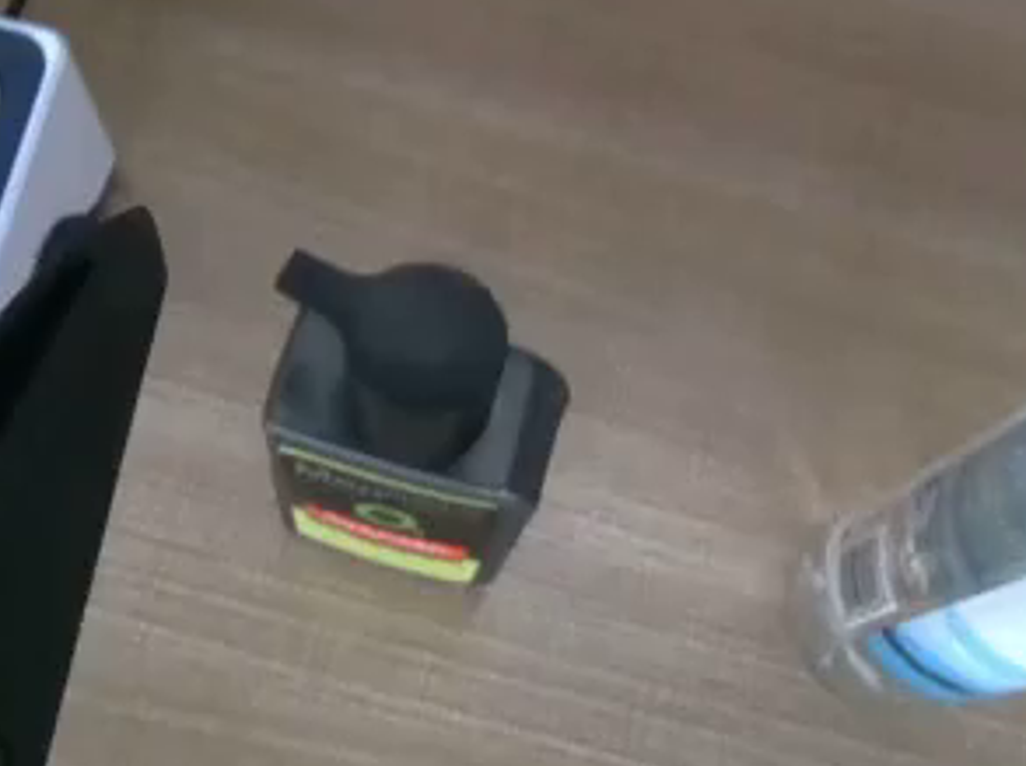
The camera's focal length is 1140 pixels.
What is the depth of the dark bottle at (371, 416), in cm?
25.0
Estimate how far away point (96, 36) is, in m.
0.397
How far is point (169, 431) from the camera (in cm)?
34.2
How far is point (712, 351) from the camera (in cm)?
38.1
